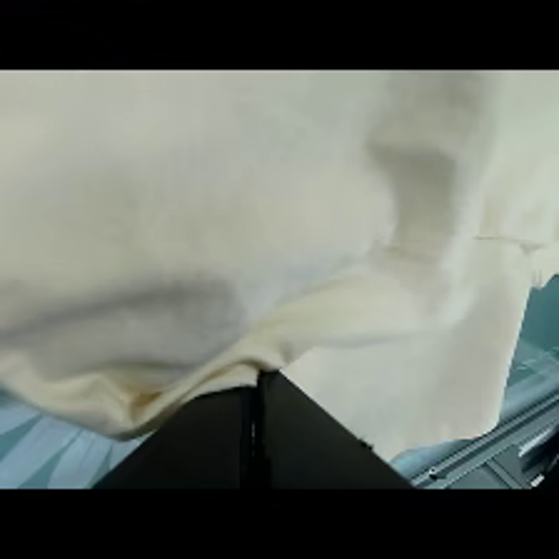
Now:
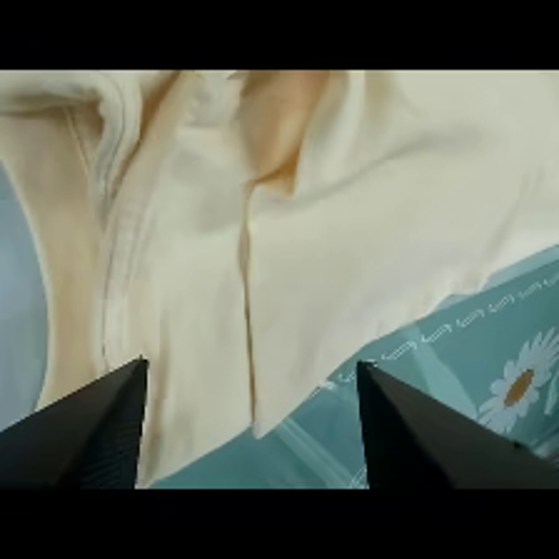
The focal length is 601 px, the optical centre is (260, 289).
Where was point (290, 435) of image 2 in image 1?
out of view
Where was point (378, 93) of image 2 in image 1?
out of view
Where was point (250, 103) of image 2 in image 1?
out of view
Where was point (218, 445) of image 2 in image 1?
out of view
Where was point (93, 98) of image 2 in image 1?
out of view
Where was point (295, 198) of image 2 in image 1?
out of view
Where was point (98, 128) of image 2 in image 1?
out of view
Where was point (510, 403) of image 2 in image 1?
out of view
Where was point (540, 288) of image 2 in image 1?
out of view
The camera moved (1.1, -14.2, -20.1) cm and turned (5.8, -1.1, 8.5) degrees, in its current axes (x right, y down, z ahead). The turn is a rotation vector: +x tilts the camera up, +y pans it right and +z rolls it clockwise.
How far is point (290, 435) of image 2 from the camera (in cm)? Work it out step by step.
Match in image 1: out of view, so can't triangulate
Depth by eye: about 32.8 cm
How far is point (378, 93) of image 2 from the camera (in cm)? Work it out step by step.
Match in image 1: out of view, so can't triangulate
Depth by eye: about 24.8 cm
